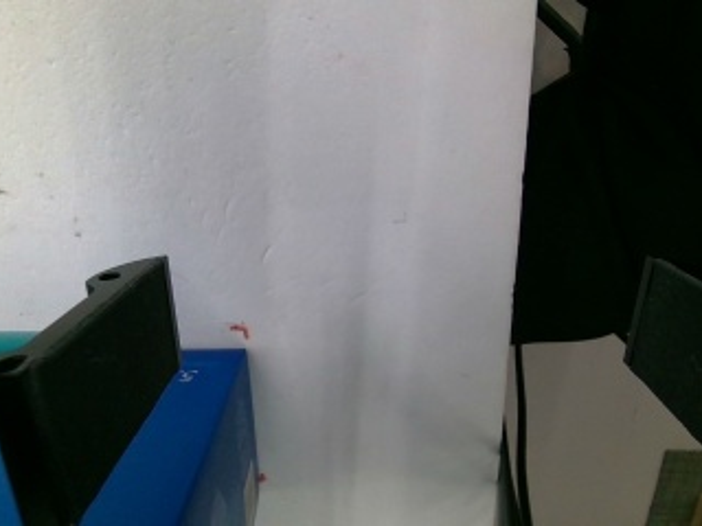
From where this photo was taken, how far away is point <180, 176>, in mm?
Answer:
That's 232 millimeters.
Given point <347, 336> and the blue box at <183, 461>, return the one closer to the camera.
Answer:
I'd say the blue box at <183, 461>.
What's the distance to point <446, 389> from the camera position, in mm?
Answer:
Its depth is about 271 millimeters.
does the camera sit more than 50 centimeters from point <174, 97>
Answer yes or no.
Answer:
no
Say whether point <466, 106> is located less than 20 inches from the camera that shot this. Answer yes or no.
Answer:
yes
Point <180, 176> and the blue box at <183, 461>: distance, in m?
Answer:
Just about 0.130 meters.
